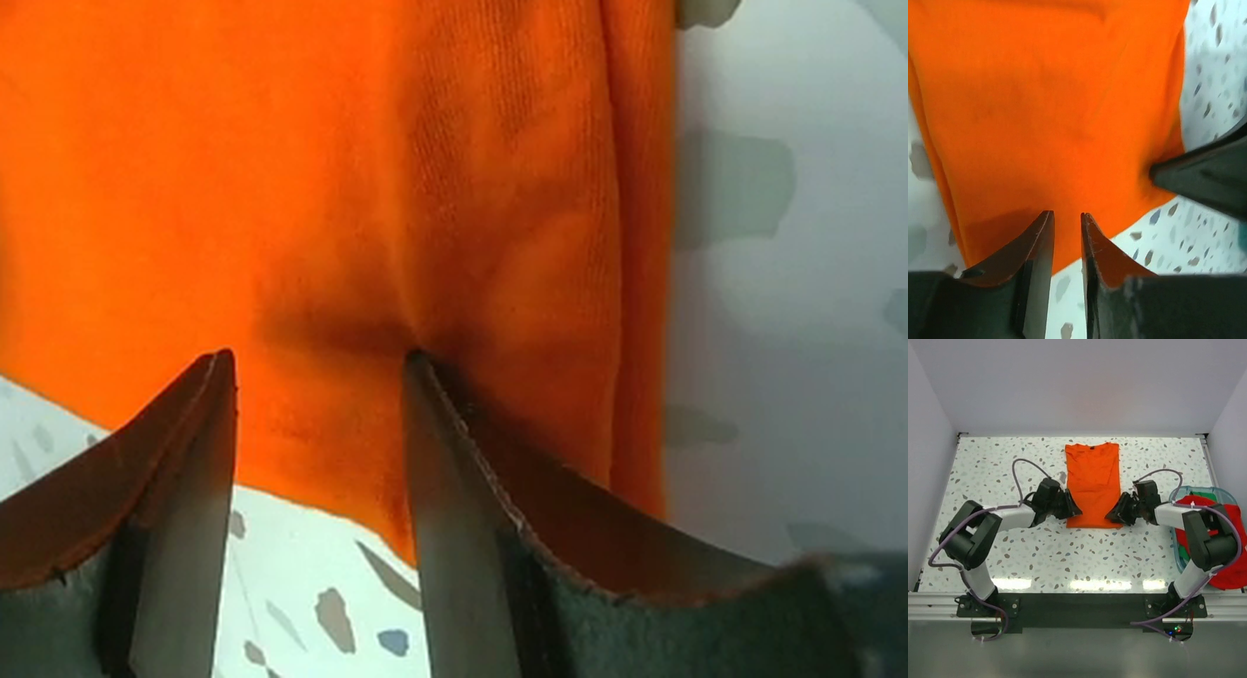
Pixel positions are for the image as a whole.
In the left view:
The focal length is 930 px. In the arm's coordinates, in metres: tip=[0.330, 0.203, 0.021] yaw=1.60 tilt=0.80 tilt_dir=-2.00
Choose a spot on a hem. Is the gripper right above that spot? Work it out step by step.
Hem: pixel (322, 482)
Spot straight below the gripper: (341, 360)
Gap right in the image ≈ -0.002 m
Gap up in the image ≈ -0.027 m
Image right, in the arm's axes = (cos(yaw), sin(yaw)) = (cos(1.60), sin(1.60)) = (-0.029, 1.000)
Image up, in the arm's axes = (-sin(yaw), cos(yaw)) = (-1.000, -0.029)
Move = gap right × image right + gap up × image up = -0.002 × (-0.029, 1.000) + (-0.027) × (-1.000, -0.029) = (0.027, -0.001) m
Goal = tip + move = (0.330, 0.203) + (0.027, -0.001) = (0.357, 0.202) m
Length of the move = √(0.027² + (-0.001)²) = 0.027 m
Lined up (within 0.02 m)? 0.027 ≥ 0.02, so no
